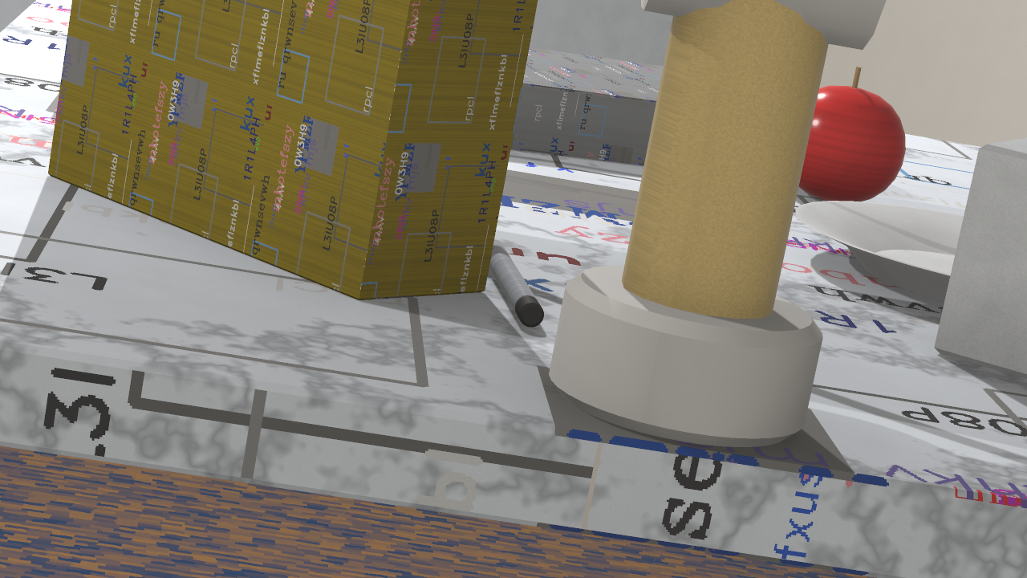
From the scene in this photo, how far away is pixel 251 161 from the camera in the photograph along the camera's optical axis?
81.2 cm

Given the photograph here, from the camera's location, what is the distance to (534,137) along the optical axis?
114.1cm

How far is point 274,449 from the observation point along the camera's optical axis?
2.198 feet

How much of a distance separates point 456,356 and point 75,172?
0.210m

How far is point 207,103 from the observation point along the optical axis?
82.6 cm

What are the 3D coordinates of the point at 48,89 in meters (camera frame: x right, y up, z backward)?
(-0.208, 0.089, -1.069)

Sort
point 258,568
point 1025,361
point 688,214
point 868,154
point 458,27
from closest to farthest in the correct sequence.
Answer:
point 688,214 → point 458,27 → point 1025,361 → point 868,154 → point 258,568

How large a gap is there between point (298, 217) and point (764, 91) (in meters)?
0.190

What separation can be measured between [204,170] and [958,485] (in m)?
0.289

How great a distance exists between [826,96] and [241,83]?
1.333 ft

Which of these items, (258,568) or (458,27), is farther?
(258,568)

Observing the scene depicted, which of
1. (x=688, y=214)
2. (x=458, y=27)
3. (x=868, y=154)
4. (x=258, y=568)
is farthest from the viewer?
(x=258, y=568)

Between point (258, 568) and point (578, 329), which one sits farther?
point (258, 568)

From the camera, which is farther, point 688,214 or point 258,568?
point 258,568

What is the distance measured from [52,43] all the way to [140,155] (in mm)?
373

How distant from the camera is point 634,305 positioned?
2.247 feet

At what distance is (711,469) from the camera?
0.680 meters

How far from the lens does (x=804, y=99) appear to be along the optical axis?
68.4 cm

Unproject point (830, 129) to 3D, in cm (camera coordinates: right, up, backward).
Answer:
(14.9, 7.5, -113.0)

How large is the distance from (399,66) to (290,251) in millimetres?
79

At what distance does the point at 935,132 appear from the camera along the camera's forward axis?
14.136 ft

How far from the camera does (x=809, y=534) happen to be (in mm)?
687

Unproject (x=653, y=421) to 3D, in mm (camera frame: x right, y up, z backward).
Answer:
(40, -38, -681)
